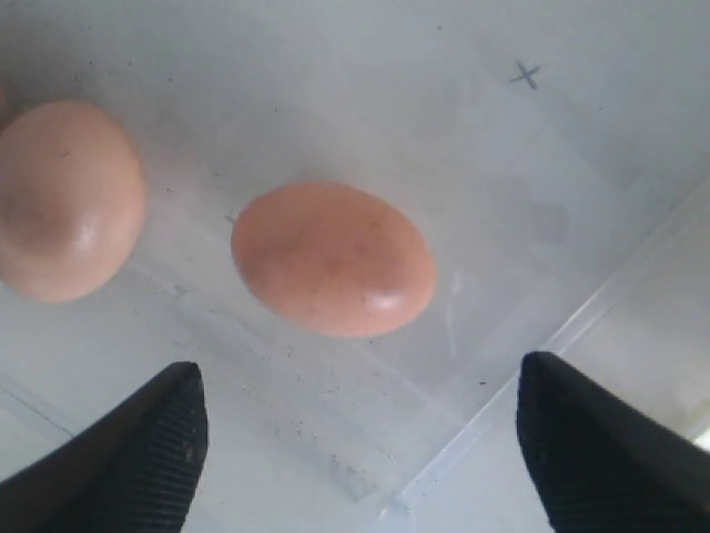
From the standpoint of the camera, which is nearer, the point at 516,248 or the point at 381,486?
the point at 516,248

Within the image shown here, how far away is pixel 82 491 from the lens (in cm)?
7.1

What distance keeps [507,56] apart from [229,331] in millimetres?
133

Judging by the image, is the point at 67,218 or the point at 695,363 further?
the point at 695,363

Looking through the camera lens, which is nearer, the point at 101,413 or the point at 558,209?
the point at 558,209

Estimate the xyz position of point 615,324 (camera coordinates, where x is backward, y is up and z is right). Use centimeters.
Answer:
(-18.9, -2.7, 9.0)

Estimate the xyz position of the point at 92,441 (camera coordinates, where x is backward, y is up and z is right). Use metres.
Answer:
(-0.084, -0.030, -0.040)

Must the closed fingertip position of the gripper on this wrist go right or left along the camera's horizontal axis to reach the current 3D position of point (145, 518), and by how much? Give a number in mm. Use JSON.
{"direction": "left", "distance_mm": 35}

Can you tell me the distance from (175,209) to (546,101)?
12.6 centimetres

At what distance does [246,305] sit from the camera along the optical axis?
0.20m

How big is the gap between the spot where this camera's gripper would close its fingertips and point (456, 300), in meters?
0.08

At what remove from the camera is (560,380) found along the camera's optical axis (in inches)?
3.97

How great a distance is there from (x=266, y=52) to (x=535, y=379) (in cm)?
12.5

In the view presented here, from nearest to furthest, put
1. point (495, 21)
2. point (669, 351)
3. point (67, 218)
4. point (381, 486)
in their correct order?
point (67, 218) → point (495, 21) → point (669, 351) → point (381, 486)

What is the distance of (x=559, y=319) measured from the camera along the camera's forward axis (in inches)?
7.47

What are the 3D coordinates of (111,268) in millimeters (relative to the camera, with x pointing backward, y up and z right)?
(-160, -7, -70)

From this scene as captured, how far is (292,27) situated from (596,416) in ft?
0.45

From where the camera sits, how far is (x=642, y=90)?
167 mm

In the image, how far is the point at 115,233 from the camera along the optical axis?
15.4 centimetres

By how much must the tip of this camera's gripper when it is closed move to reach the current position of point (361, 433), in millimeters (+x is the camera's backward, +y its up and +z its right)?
(-89, -38, 1)

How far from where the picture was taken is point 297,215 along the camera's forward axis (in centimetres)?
15.6

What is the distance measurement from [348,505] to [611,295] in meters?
0.13

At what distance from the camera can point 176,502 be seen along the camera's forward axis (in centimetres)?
10.3

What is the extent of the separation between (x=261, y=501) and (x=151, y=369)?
2.76 inches

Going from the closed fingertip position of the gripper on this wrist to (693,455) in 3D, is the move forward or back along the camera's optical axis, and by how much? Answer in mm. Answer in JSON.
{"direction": "back", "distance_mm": 44}

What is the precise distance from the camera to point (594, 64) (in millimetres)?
166

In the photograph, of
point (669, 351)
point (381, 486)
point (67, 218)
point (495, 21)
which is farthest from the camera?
point (381, 486)
